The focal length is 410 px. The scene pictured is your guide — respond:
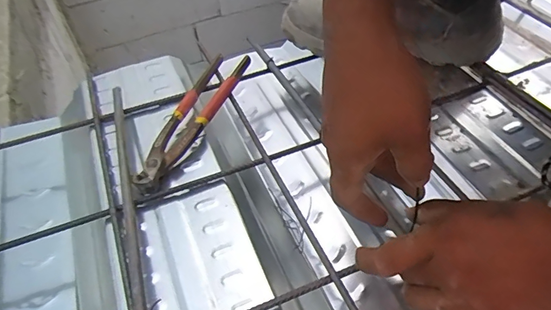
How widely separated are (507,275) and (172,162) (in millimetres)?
320

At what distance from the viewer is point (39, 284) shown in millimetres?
436

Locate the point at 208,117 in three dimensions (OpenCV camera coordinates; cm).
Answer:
(-7.6, -4.3, 47.6)

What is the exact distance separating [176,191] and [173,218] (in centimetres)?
3.0

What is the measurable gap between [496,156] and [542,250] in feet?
0.701

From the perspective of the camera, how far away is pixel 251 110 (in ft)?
1.907

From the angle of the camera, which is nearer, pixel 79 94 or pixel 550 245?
pixel 550 245

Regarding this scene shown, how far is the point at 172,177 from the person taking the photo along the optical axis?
442mm

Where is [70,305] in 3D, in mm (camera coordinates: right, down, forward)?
(-188, 138, 382)

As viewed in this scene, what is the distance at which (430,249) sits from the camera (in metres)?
0.255

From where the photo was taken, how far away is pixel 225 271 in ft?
1.171

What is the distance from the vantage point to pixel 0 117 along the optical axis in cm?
62.2

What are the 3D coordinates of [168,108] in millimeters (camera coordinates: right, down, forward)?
(-134, -58, 523)

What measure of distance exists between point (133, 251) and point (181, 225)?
5.7 centimetres

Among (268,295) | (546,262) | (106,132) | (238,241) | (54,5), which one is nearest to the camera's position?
(546,262)

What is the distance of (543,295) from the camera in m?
0.240

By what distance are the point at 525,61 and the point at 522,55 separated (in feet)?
0.054

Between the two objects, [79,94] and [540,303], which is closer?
[540,303]

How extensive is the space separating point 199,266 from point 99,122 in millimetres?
235

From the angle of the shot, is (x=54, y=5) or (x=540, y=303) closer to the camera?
(x=540, y=303)

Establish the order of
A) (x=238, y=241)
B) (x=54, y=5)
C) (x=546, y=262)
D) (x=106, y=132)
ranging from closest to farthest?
(x=546, y=262), (x=238, y=241), (x=106, y=132), (x=54, y=5)

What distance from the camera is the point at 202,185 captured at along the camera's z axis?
42.9 centimetres

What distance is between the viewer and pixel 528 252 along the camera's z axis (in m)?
0.240
